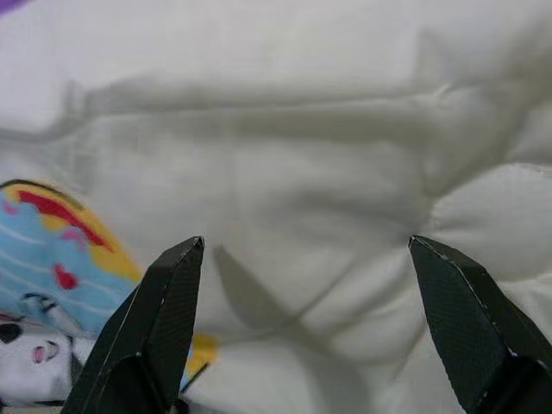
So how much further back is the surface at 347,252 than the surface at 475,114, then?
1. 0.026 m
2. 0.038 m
2

